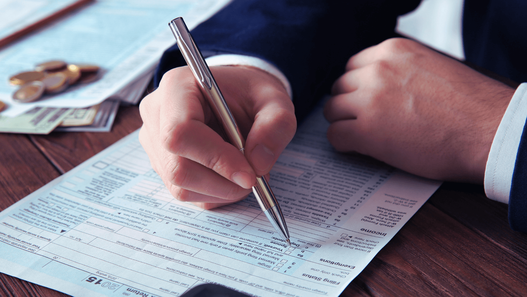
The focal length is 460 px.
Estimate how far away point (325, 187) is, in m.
0.28
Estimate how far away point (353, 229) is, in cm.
25.1
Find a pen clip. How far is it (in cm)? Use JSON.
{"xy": [191, 52], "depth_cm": 23.5}
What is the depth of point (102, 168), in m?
0.31
